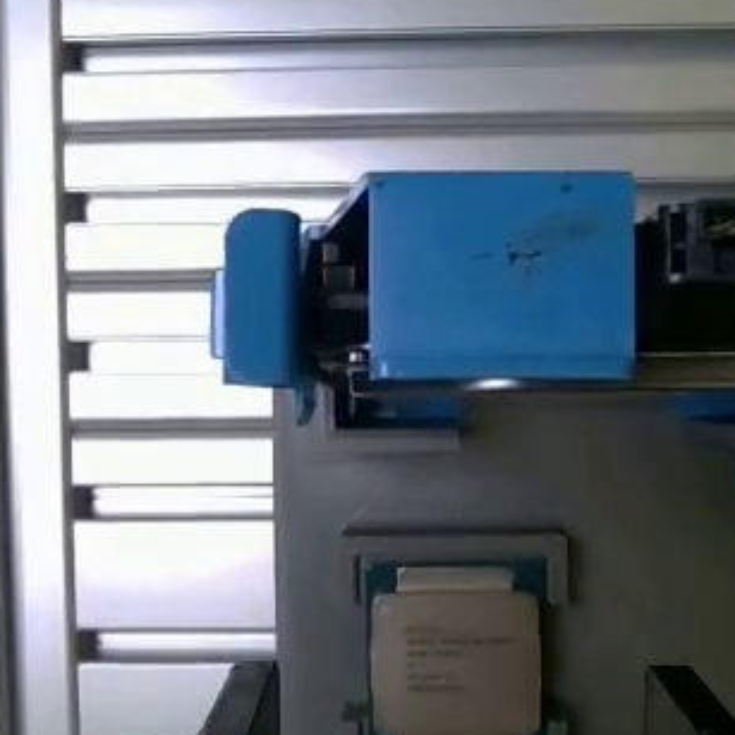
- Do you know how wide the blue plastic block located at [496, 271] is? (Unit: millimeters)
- I'd estimate 25 mm.
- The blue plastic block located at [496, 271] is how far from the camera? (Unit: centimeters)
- It's 8.9 cm away.
